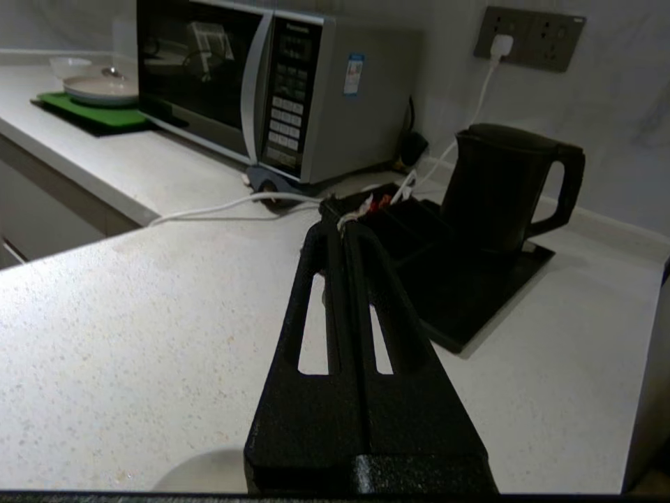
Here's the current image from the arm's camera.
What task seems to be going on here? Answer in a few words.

Possibly handling a white cable

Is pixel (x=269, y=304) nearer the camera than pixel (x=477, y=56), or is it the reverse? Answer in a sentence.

Pixel (x=269, y=304) is closest.

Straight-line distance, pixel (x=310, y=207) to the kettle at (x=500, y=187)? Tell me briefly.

Approximately 30 centimeters.

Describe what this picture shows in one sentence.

A black gripper reaches over a pale speckled counter toward a white cable, with a microwave, a dark kettle on a black tray, and some dishes on a green mat nearby.

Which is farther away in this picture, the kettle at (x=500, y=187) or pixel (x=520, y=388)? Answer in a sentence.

The kettle at (x=500, y=187) is farther.

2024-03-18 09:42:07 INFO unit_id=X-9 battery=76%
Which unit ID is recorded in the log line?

The recorded unit ID is X-9.

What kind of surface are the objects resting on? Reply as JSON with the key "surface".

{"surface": "pale speckled countertop"}

